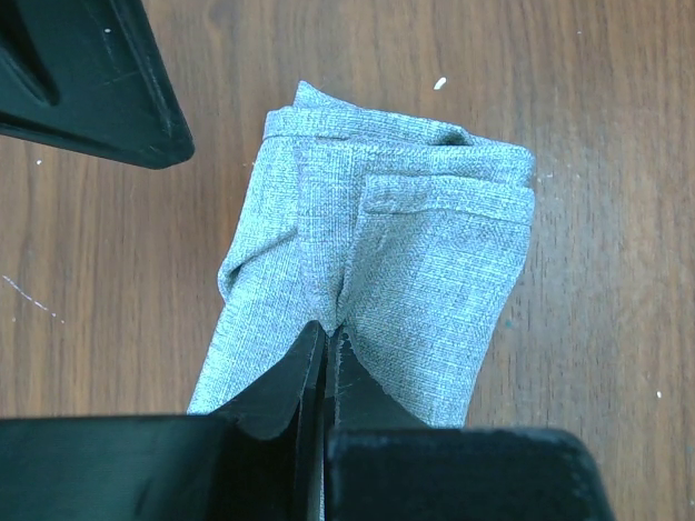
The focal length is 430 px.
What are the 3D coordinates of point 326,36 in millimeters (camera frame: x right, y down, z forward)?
(-8, -89, 171)

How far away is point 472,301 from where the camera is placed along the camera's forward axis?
13.8cm

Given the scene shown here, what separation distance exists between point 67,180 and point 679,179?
24.0cm

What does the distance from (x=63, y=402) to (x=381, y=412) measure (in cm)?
16.7

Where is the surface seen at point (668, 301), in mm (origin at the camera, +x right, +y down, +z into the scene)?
(107, 14, 142)

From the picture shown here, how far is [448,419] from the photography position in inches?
5.60

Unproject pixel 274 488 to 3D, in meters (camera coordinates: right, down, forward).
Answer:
(-0.009, 0.027, 0.051)

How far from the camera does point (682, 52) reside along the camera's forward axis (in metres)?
0.146

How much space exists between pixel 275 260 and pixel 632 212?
123 millimetres

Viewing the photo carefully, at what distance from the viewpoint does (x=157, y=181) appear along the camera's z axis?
0.181 metres

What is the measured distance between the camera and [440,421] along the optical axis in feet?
0.467

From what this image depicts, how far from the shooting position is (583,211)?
0.149 metres

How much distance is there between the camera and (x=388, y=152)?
0.131 metres

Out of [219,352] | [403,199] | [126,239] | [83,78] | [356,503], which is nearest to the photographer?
[356,503]

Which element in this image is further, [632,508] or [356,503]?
[632,508]

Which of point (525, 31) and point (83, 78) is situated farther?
point (525, 31)

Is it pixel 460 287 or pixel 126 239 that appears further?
pixel 126 239

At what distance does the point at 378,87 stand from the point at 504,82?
4.6 centimetres

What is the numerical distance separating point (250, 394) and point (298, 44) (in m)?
0.142

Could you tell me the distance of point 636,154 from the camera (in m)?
0.147

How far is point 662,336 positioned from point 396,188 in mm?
102

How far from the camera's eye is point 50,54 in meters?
0.083

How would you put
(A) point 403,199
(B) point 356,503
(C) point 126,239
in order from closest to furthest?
(B) point 356,503
(A) point 403,199
(C) point 126,239
